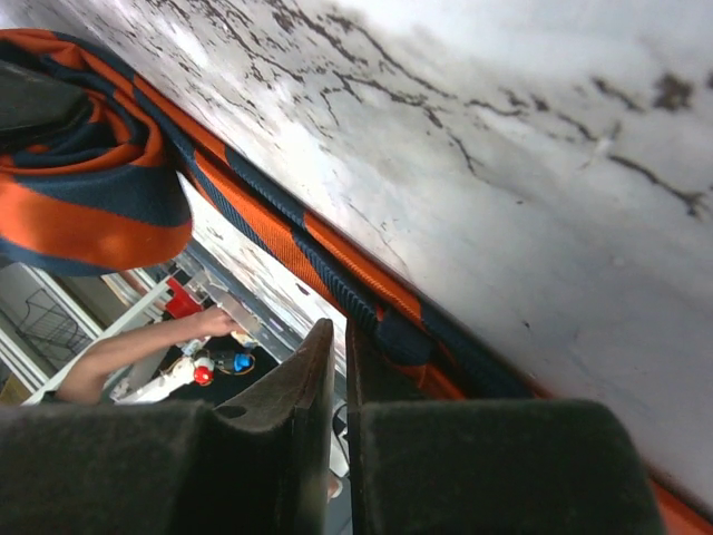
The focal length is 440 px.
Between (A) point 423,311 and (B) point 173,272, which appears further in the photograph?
(B) point 173,272

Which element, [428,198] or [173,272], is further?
[173,272]

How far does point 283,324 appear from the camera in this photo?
36.2 cm

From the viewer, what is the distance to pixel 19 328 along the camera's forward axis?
2129 mm

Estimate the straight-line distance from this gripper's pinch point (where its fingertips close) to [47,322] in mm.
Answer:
2547

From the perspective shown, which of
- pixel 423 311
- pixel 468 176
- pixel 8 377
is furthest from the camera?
pixel 8 377

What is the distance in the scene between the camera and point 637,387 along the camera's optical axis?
60mm

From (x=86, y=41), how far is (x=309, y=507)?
136mm

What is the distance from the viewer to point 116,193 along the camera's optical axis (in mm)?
114

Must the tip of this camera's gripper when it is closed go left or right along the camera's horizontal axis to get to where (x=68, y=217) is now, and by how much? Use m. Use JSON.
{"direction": "left", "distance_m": 0.071}

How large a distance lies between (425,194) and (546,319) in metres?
0.03

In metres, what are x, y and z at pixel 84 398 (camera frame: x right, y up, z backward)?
(-0.558, -0.260, -0.876)

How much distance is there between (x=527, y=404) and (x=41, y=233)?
0.13 m

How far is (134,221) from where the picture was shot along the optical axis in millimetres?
122

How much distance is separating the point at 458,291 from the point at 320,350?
0.152ft

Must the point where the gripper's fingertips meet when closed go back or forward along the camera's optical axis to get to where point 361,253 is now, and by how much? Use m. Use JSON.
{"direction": "back", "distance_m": 0.052}

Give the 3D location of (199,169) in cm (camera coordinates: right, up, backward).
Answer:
(-4.1, 2.6, -11.3)

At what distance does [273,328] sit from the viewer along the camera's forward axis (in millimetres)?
402

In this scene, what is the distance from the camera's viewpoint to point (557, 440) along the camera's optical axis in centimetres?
3.2

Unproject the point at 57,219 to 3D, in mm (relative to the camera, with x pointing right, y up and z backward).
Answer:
(-80, 13, -114)

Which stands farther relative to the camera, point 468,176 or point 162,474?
point 468,176

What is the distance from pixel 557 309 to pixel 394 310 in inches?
1.62

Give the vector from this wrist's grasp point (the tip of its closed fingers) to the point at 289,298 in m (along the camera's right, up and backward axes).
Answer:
(-0.029, 0.005, -0.070)

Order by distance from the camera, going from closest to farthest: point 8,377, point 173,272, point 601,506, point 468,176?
point 601,506
point 468,176
point 173,272
point 8,377

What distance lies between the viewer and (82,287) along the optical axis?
2.23 meters

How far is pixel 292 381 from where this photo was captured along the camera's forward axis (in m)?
0.09

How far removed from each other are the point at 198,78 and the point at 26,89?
56 mm
